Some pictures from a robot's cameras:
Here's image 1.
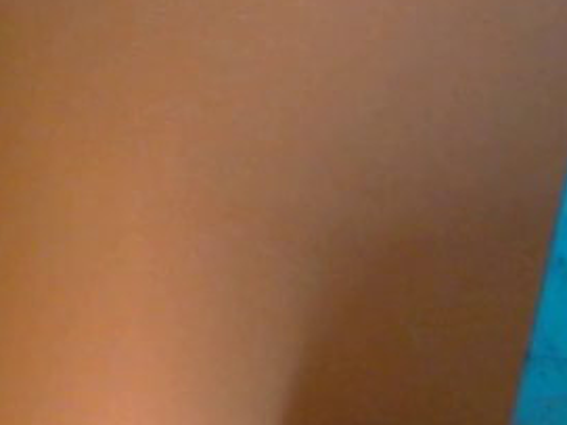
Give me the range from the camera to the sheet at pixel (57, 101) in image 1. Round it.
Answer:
Roughly 4 inches from the viewpoint.
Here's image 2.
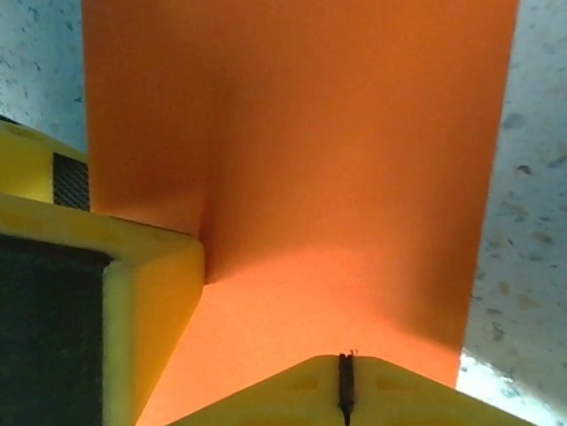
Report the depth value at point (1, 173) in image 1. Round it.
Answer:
Looks like 4 inches.
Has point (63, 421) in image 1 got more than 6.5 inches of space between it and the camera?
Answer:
No.
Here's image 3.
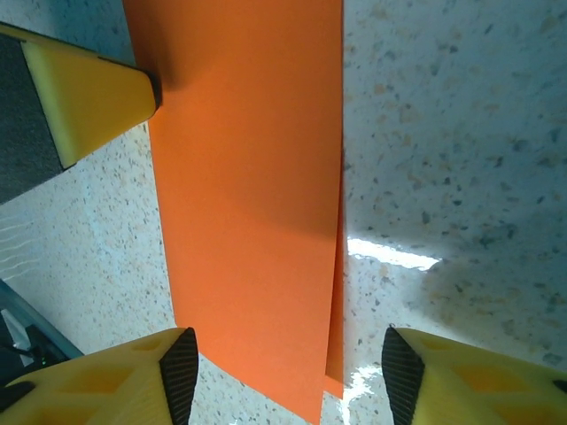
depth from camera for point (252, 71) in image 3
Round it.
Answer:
4 inches, roughly.
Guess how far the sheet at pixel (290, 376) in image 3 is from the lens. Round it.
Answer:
It's about 6 inches away.
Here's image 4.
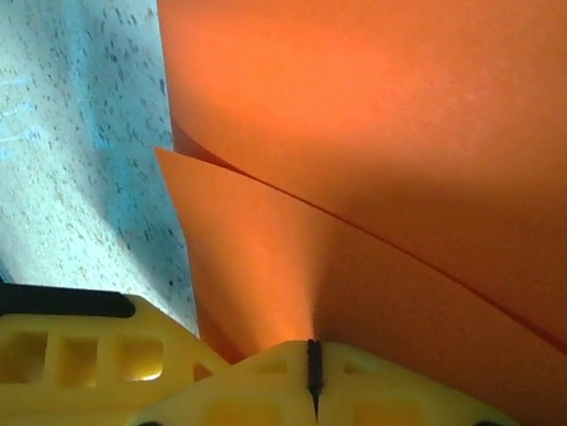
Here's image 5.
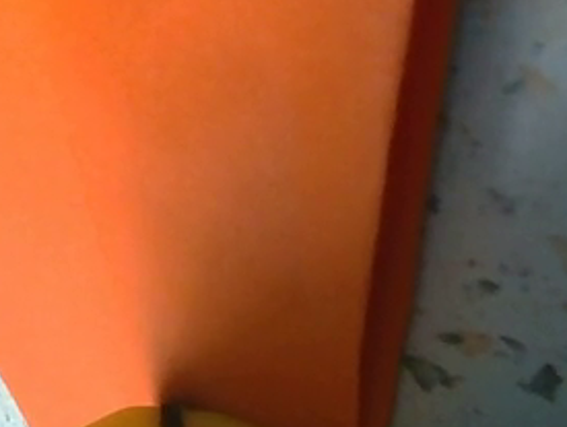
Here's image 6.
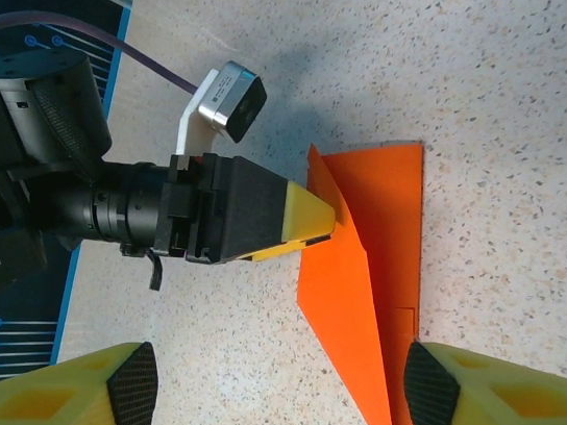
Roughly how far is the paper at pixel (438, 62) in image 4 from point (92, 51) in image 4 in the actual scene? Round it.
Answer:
About 4 inches apart.
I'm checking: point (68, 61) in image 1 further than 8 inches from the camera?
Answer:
No.
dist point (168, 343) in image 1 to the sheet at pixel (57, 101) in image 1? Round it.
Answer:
1 inch
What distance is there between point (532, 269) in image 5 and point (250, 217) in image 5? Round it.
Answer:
That's roughly 1 inch.
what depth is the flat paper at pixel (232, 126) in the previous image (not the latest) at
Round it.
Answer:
About 3 inches from the camera.
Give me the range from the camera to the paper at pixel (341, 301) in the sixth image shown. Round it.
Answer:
Maybe 11 inches.
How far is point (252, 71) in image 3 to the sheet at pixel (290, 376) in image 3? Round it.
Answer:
Estimated: 5 inches.
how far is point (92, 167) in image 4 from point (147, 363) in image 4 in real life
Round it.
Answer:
approx 3 inches
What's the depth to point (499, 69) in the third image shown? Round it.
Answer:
Estimated at 3 inches.
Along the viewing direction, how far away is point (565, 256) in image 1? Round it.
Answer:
The depth is 3 inches.
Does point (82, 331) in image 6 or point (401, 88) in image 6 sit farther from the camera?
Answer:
Probably point (82, 331) in image 6.
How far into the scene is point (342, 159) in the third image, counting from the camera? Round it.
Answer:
Close to 4 inches.
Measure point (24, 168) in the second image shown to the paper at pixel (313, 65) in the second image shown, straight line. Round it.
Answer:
That's roughly 3 inches.
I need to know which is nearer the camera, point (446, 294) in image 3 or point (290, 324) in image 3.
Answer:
Point (446, 294) in image 3 sits closer.
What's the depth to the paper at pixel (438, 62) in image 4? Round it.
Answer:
Somewhere near 2 inches.
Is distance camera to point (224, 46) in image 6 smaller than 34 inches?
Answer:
Yes.
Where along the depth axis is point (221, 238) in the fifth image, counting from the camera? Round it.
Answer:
Approximately 3 inches.
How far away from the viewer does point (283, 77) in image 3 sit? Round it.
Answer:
Its depth is about 4 inches.
